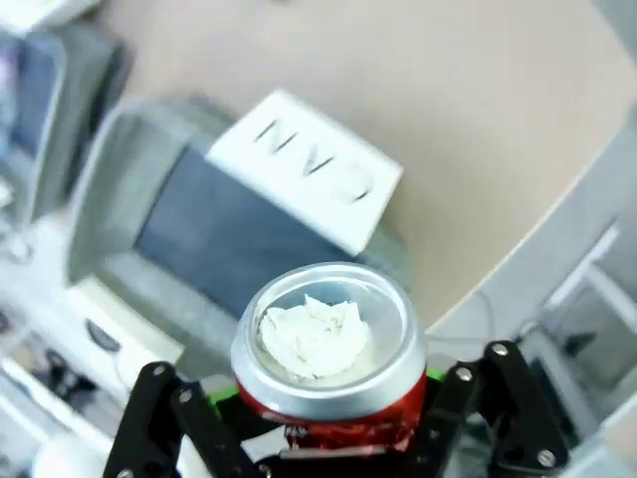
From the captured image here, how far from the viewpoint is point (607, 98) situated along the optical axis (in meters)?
0.268

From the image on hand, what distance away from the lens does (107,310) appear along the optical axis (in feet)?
1.054

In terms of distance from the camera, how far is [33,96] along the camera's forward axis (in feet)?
1.039

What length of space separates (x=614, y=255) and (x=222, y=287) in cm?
158.4

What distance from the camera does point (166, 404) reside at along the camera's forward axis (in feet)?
0.320

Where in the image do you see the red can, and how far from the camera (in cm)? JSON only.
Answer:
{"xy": [329, 400], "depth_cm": 9.0}

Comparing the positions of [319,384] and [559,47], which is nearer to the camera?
[319,384]

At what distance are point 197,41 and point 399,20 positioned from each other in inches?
7.42

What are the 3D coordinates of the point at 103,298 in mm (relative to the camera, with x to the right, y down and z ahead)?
(-224, 55, 328)

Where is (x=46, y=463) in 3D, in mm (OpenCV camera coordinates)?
(-293, 235, 257)

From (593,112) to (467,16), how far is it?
0.540 feet

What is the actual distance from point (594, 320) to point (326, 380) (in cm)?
179.1

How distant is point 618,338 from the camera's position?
133.4cm

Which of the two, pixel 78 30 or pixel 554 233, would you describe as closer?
pixel 78 30

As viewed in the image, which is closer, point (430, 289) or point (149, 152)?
point (149, 152)

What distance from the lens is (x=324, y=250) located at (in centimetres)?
36.4

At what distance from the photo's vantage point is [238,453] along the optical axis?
77 mm

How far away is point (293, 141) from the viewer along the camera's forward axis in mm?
267
